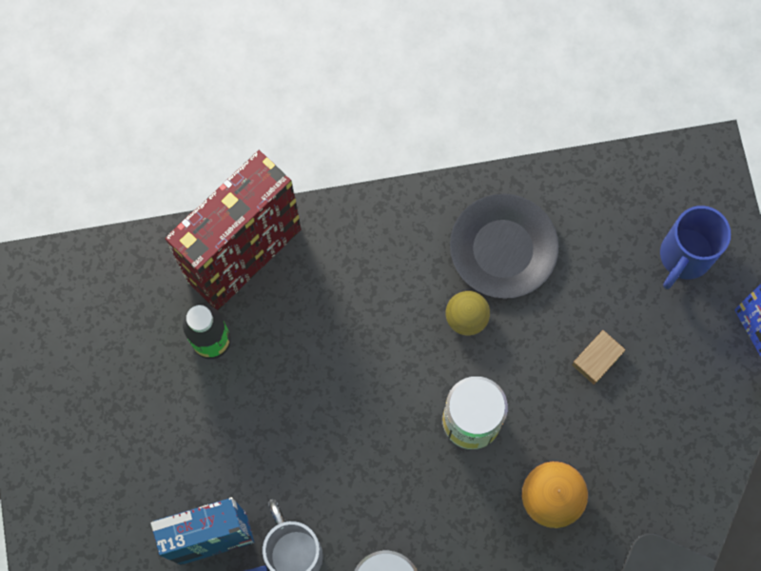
Q1. How far is the can located at (475, 412) from me, looking through this camera? Answer in a sentence.
A1. That's 1.71 metres.

Q2. Estimate the true distance between the can located at (475, 412) and the block located at (598, 357). Tell me briefly.
A2. Around 0.21 metres, point to point.

Q3. Which is the more faraway one, the surface at (297, 174) or the block located at (598, 357)? Answer in a sentence.
A3. The surface at (297, 174) is the farther one.

Q4. Between the mug located at (698, 240) and the ball located at (467, 313), how far is it? Tell me briefly.
A4. ~0.33 metres

Q5. Range to the mug located at (698, 240)? Tell me briefly.
A5. Looks like 1.87 metres.

Q6. Tell me the distance from the viewpoint to the ball located at (467, 313). Answer in a sentence.
A6. The ball located at (467, 313) sits about 1.80 metres away.

Q7. If I'm looking through this camera, how far away is the surface at (523, 146)? Tell me briefly.
A7. Close to 2.68 metres.

